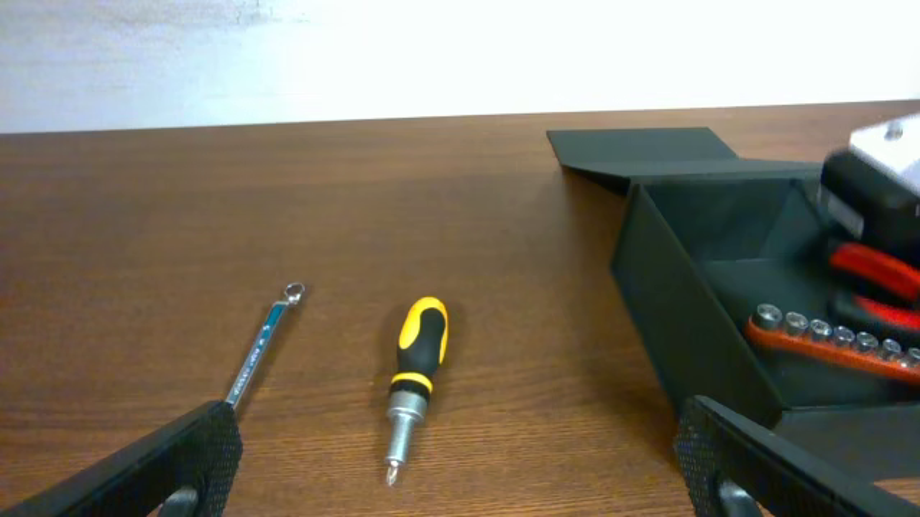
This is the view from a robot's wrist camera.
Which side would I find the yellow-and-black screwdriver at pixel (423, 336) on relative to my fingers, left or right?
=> I'm going with left.
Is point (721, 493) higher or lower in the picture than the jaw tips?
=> In the picture, point (721, 493) appears lower than the jaw tips.
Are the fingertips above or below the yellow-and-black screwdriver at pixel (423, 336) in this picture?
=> The fingertips appear below the yellow-and-black screwdriver at pixel (423, 336) in the picture.
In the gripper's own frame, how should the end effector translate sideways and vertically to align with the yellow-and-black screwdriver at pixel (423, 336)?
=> You'd move 0.9 inches left and 3.8 inches down.
